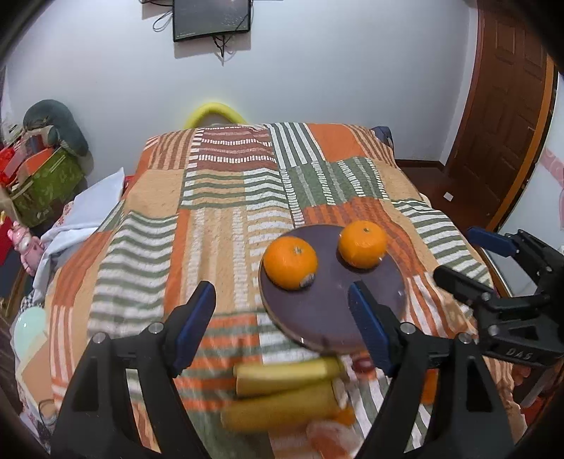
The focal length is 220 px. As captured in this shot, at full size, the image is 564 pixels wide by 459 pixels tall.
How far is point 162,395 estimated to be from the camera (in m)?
0.038

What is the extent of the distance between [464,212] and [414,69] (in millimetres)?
1192

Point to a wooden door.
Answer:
(504, 112)

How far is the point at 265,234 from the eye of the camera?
322mm

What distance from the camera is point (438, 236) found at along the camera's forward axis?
330 mm

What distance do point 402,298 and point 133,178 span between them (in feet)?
2.080

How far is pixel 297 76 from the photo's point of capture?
3.369 feet

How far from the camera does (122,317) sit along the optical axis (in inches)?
7.83

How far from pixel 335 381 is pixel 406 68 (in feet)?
5.778

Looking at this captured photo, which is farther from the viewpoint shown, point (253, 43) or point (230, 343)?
point (253, 43)

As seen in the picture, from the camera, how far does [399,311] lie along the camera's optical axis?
0.741 feet

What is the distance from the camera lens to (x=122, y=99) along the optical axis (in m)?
0.827

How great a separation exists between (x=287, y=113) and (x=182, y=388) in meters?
1.362

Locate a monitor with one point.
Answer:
(211, 17)

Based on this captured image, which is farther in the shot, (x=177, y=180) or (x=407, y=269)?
(x=177, y=180)

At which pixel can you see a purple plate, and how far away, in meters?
[317, 317], 0.232 meters

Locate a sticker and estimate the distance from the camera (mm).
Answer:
(307, 280), 235 mm

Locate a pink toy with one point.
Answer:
(25, 243)

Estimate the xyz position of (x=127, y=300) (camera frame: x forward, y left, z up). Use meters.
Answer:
(0.214, 0.196, -0.090)

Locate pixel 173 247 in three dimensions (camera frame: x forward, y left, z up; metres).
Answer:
(0.284, 0.156, -0.027)

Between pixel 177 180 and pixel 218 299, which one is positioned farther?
pixel 177 180

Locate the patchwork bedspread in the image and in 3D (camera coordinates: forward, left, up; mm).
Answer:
[219, 197], at (378, 113, 58)

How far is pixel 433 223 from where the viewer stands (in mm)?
353
